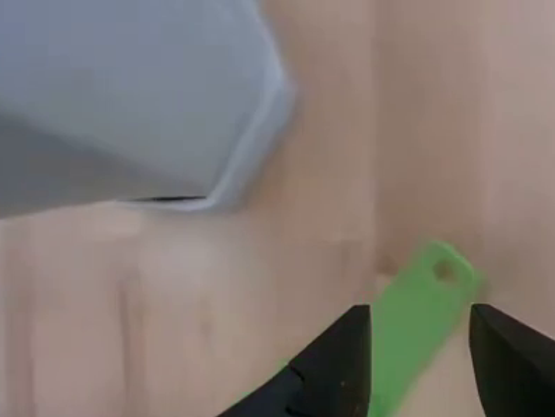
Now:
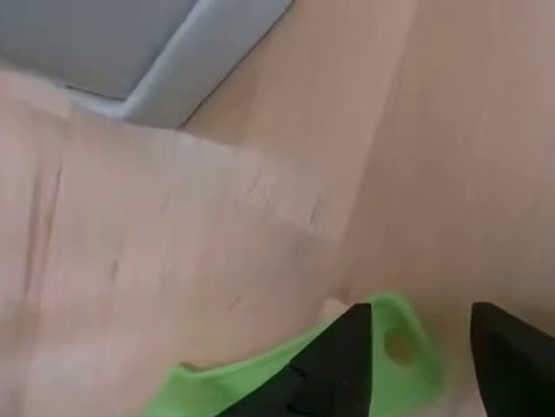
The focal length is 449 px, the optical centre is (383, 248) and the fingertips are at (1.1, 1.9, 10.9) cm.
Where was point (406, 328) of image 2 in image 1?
[447, 259]
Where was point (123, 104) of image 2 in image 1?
[207, 198]
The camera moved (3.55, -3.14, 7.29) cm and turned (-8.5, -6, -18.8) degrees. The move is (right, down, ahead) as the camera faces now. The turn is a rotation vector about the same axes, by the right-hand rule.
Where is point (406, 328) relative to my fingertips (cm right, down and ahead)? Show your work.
Match in image 1: (447, 259)
Lens distortion: small
Corrected for the turn = (447, 259) rotated by (8.5, 6, 18.8) degrees = (499, 221)
Disparity in y = 221 − 328 = -107 px
Pixels from centre = 221 − 248 = -27 px
Depth = (focal length × move down − pixels from centre × move ahead) ÷ disparity = (449 × (-3.14) − (-27) × 7.29) ÷ (-107) = (-1409.86 − (-196.83)) ÷ (-107) = -1213.03 ÷ (-107) = 11.3 cm
Right of the camera = (x − centre x) × depth ÷ focal length = (406 − 383) × 11.3 ÷ 449 = 0.6 cm
Down from the camera = (y − centre y) × depth ÷ focal length = (328 − 248) × 11.3 ÷ 449 = 2.0 cm
From the fingertips = (right, down, depth) − fingertips = (0.6, 2.0, 11.3) − (1.1, 1.9, 10.9) = (-0.5, 0.1, 0.4) cm
Between the fingers? yes
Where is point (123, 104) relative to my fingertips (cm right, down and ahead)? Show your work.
Match in image 1: (207, 198)
Lens distortion: small
Corrected for the turn = (207, 198) rotated by (8.5, 6, 18.8) degrees = (289, 85)
Disparity in x = 289 − 123 = 166 px
Pixels from centre = 289 − 383 = -94 px
Depth = (focal length × move right − pixels from centre × move ahead) ÷ disparity = (449 × 3.55 − (-94) × 7.29) ÷ 166 = (1593.95 − (-685.26)) ÷ 166 = 2279.21 ÷ 166 = 13.7 cm
Right of the camera = (x − centre x) × depth ÷ focal length = (123 − 383) × 13.7 ÷ 449 = -7.9 cm
Down from the camera = (y − centre y) × depth ÷ focal length = (104 − 248) × 13.7 ÷ 449 = -4.4 cm
From the fingertips = (right, down, depth) − fingertips = (-7.9, -4.4, 13.7) − (1.1, 1.9, 10.9) = (-9.0, -6.3, 2.8) cm
Between the fingers? no
